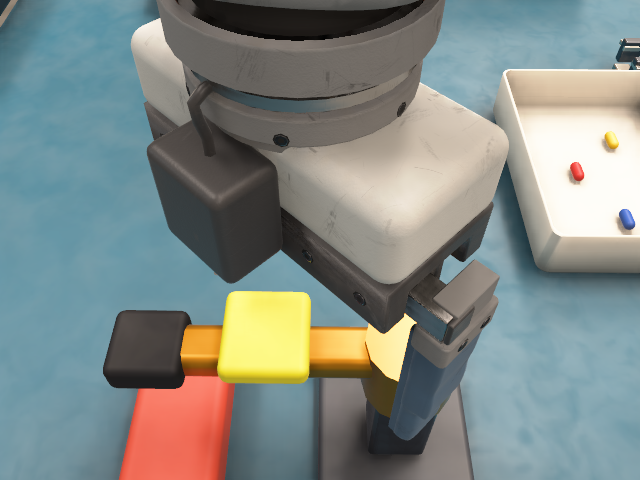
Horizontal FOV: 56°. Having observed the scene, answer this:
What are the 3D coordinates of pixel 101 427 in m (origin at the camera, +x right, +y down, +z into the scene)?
(-0.152, 0.130, 0.415)

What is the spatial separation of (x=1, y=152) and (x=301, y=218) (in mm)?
538

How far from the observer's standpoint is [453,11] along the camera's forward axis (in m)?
0.764

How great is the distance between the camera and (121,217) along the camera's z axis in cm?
53.9

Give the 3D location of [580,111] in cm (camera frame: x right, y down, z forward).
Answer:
(27.5, -13.6, 63.2)

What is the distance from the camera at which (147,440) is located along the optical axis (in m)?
0.368

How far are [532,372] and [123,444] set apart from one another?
296 mm

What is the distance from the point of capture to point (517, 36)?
2.389ft

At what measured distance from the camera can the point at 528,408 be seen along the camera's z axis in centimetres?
42.5

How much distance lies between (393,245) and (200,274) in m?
0.380

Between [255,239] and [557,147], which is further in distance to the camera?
[557,147]

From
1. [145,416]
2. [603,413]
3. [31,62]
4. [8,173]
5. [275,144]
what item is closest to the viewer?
[275,144]

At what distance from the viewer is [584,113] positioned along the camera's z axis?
63.0 centimetres

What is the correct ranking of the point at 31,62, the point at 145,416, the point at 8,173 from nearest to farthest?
the point at 145,416, the point at 8,173, the point at 31,62

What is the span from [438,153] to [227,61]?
0.054 m

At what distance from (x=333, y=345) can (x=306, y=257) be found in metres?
0.147

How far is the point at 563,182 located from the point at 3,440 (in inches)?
20.07

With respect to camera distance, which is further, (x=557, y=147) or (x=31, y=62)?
(x=31, y=62)

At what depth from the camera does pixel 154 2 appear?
77.6cm

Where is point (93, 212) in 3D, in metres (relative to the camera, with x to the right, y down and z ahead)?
(-0.205, -0.025, 0.542)

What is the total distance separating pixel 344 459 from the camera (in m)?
0.385

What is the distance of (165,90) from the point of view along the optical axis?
0.180 meters

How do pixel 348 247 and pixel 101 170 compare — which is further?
pixel 101 170
